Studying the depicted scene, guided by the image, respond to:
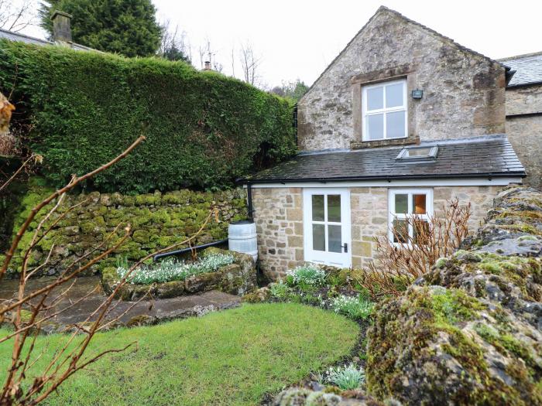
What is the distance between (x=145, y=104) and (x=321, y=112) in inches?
217

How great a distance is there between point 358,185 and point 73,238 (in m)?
6.45

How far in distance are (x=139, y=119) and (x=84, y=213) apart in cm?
242

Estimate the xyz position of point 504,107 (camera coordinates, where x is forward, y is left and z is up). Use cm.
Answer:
(762, -585, 239)

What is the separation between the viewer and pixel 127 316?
4.45 m

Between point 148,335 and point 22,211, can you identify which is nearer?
point 148,335

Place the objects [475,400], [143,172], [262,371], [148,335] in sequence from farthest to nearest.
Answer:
[143,172], [148,335], [262,371], [475,400]

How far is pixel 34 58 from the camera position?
5.64 metres

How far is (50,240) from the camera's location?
20.0 feet

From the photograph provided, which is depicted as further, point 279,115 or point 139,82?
point 279,115

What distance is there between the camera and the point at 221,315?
14.6 feet

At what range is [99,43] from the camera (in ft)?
46.3

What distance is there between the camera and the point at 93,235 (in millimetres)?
6578

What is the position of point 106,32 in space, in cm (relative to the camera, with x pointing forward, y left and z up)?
(1417, 767, 794)

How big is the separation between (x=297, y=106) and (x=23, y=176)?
794 centimetres

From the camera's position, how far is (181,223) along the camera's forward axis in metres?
7.66

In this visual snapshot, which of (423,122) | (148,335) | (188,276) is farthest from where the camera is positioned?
(423,122)

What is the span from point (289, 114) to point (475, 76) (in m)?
5.29

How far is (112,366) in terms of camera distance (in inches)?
125

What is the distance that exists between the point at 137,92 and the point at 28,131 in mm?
2273

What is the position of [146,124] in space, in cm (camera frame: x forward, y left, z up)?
(715, 292, 184)

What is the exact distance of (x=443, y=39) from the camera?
8078mm
